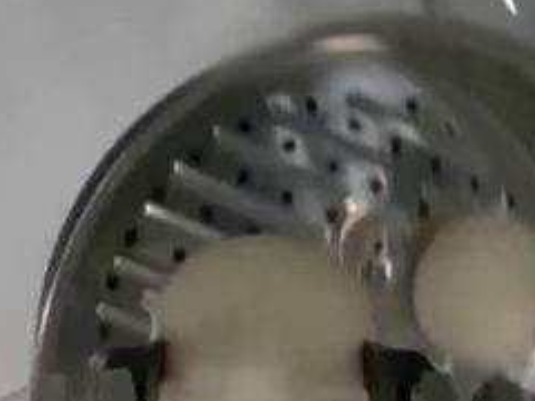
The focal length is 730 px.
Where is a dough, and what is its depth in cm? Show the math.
Position in the image: (484, 277)
Endpoints: (467, 219), (507, 366)
Apparent span = √((507 − 467)² + (366 − 219)²) = 152 px
Actual span ≈ 7.2 cm
Depth = focal length × actual span / apparent span = 730 × 7.2 / 152 = 34.6 cm
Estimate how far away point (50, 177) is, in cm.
47.3
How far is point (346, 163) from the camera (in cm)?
36.7
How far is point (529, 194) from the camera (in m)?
0.389
